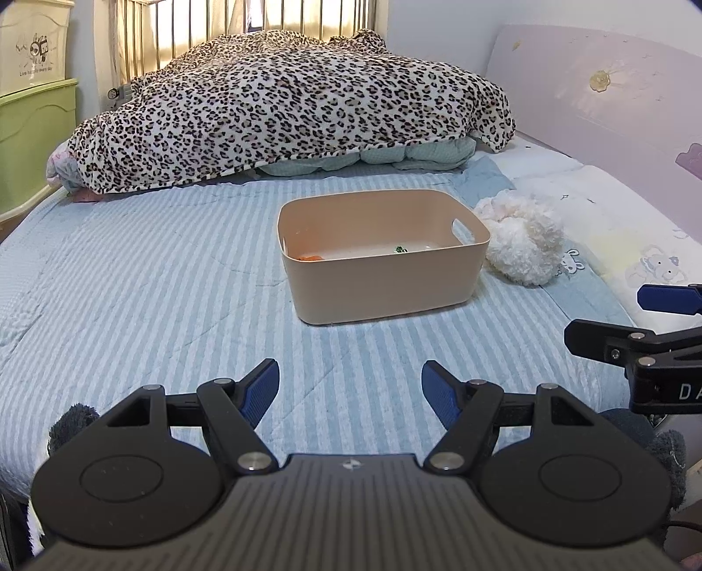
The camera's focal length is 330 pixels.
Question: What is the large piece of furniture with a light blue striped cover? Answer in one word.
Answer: Bed

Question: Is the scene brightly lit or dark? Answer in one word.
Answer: Bright

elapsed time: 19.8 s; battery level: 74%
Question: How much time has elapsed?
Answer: The elapsed time is 19.8 s.

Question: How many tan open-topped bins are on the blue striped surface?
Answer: Just one

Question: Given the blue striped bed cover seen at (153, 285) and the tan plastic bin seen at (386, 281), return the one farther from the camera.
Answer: the blue striped bed cover

